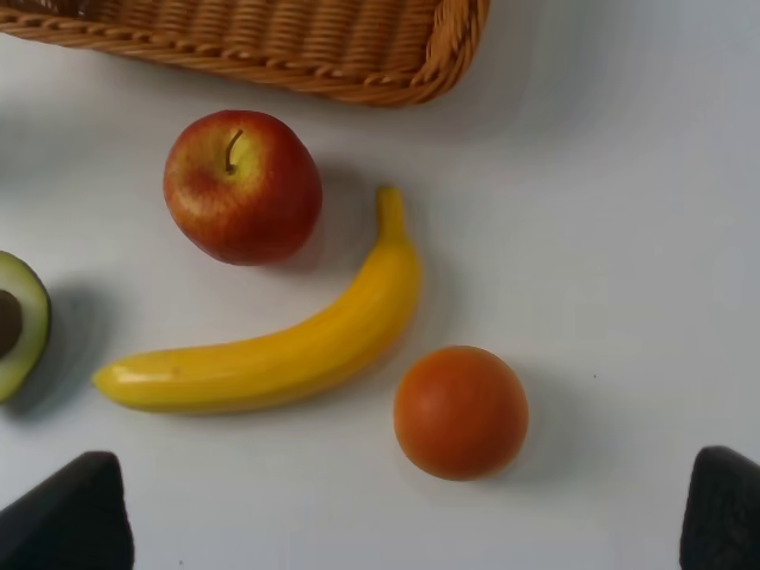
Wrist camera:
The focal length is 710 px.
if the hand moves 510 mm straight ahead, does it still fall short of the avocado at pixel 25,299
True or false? False
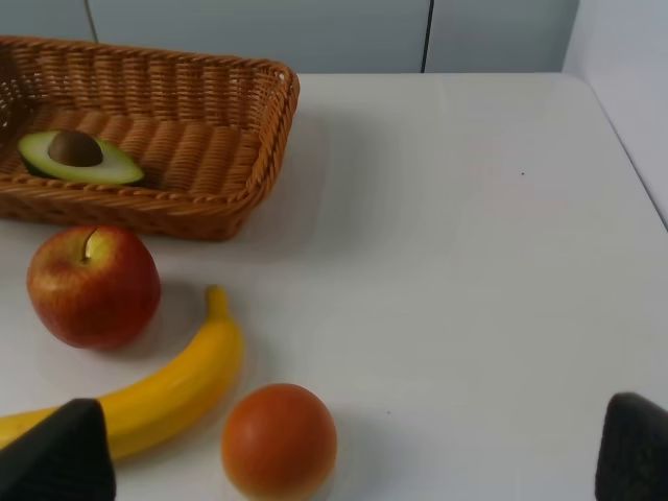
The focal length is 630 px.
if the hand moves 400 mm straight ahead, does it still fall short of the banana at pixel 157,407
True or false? False
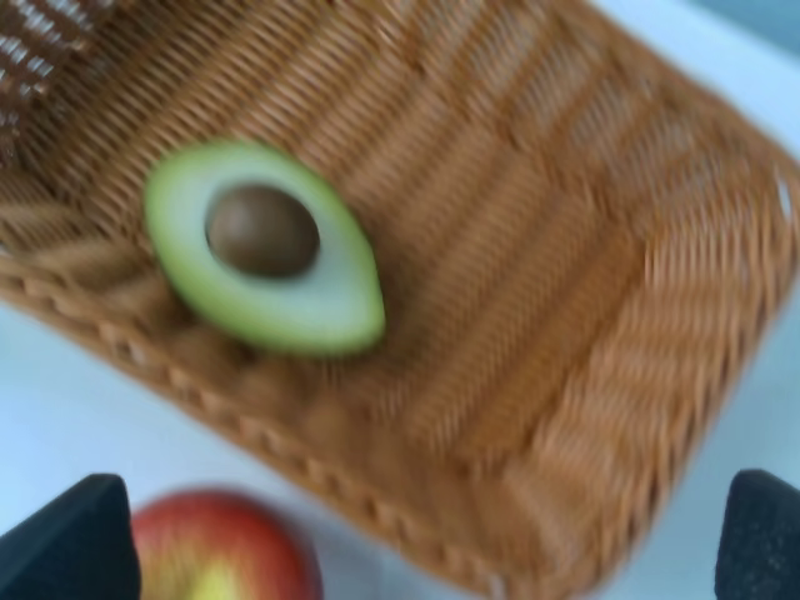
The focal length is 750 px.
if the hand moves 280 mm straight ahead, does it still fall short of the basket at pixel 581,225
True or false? False
